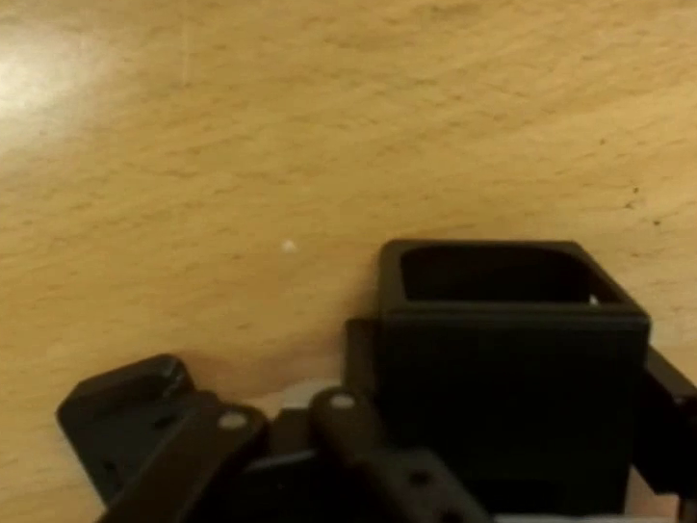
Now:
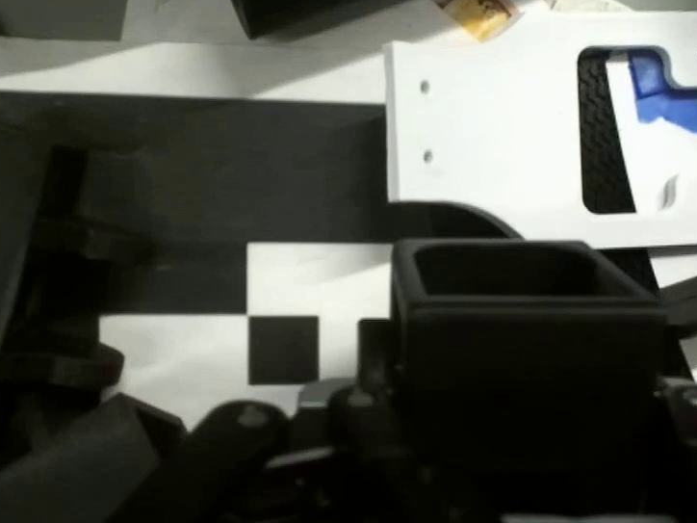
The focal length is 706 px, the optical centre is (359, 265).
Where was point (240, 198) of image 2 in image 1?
out of view
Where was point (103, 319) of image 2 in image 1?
out of view
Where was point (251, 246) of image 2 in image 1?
out of view
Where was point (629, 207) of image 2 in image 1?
out of view
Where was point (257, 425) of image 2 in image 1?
on the gripper
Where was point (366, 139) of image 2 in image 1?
out of view
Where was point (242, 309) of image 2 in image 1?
out of view
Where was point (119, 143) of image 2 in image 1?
out of view
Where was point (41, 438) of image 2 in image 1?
out of view
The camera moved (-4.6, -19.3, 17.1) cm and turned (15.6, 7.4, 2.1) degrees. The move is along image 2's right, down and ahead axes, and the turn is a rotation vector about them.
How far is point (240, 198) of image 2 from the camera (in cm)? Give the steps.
Match in image 1: out of view, so can't triangulate
Estimated depth ~ 20.4 cm
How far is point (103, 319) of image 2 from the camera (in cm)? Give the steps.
Match in image 1: out of view, so can't triangulate
Estimated depth ~ 20.2 cm
